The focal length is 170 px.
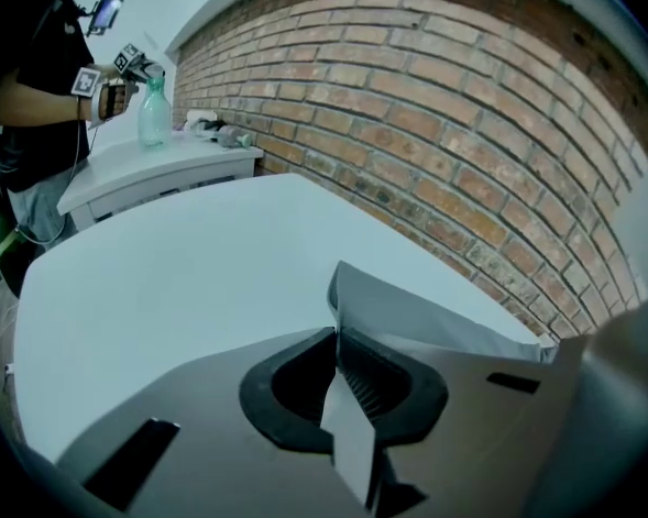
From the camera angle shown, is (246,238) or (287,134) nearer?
(246,238)

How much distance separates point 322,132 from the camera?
358 mm

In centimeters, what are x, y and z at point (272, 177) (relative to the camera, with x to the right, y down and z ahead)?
(-12.5, -19.2, 35.9)

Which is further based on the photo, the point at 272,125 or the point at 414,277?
the point at 272,125

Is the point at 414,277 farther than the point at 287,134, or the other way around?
the point at 287,134

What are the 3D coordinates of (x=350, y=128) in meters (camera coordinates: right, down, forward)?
(0.058, -0.306, 0.318)

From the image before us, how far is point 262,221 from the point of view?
0.234 metres

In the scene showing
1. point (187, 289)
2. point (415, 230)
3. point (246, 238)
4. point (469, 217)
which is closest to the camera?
point (187, 289)

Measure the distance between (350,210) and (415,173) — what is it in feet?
0.534

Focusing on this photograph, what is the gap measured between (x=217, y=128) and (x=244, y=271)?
2.202 ft

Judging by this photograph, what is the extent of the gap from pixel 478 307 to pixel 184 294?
0.405m

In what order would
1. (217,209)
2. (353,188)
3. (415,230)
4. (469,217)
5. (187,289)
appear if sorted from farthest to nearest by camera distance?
(353,188) > (415,230) > (469,217) > (217,209) > (187,289)

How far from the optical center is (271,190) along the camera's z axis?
1.016 ft

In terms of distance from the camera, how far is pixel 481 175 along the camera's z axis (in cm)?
21.7

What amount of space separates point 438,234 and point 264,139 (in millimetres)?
598

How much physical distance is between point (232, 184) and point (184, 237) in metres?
0.173

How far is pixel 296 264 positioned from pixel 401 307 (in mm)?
133

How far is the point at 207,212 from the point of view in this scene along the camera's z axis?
21.6 centimetres

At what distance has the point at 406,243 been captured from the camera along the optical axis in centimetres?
29.9

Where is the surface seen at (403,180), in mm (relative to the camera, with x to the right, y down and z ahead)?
(172, -170, 314)

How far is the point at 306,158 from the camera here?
0.420 metres

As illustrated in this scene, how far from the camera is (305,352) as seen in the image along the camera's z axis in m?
0.076

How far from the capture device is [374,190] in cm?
36.1
